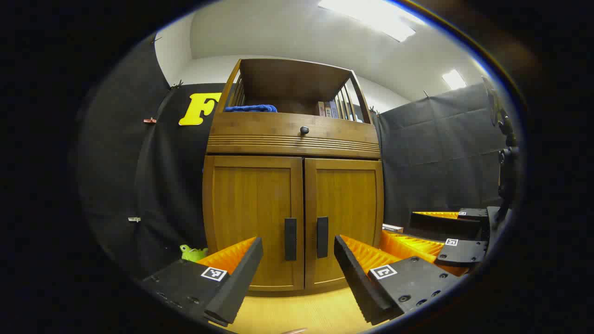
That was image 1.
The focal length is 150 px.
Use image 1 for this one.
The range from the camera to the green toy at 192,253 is 408 millimeters.
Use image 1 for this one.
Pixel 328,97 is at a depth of 902 millimeters.
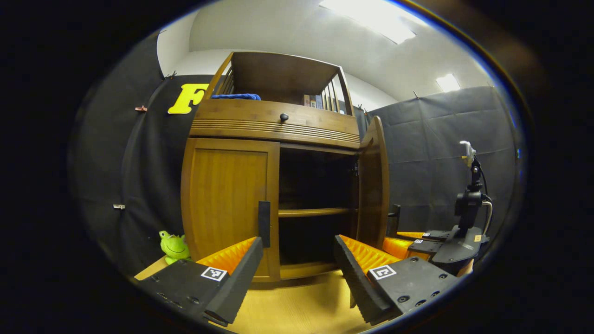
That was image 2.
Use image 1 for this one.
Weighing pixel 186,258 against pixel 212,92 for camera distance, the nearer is pixel 186,258.
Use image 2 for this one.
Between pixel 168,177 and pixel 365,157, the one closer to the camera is pixel 365,157.
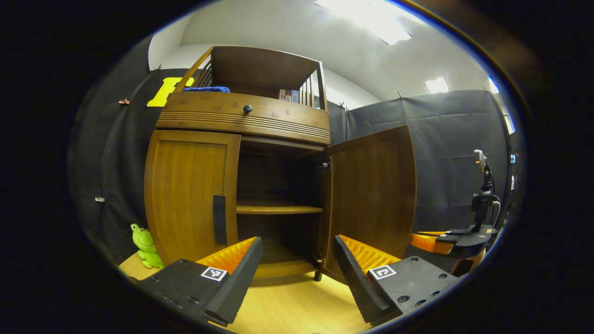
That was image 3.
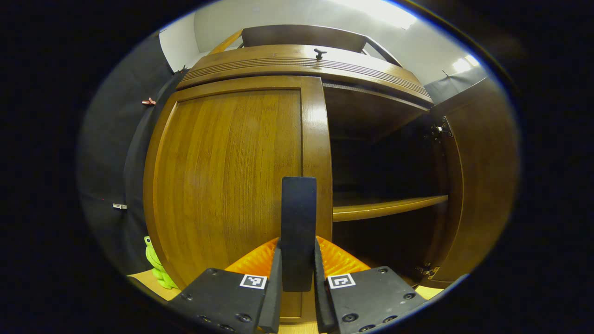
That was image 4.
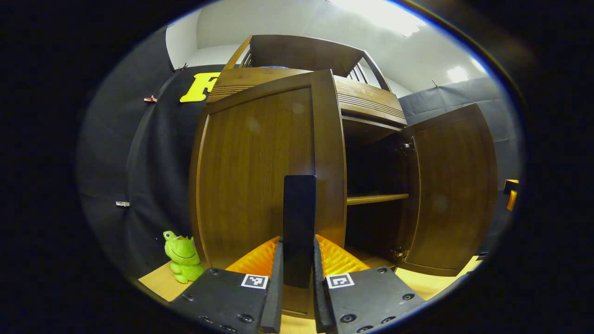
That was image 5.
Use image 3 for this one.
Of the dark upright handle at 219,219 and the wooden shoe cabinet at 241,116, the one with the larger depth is the wooden shoe cabinet.
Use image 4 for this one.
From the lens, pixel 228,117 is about 174 millimeters away.
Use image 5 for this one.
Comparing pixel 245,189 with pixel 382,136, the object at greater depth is pixel 382,136.
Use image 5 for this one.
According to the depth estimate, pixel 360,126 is 386 millimeters from the camera.
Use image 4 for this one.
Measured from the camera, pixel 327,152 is 167 millimeters away.
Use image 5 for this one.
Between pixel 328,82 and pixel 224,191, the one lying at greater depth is pixel 224,191.
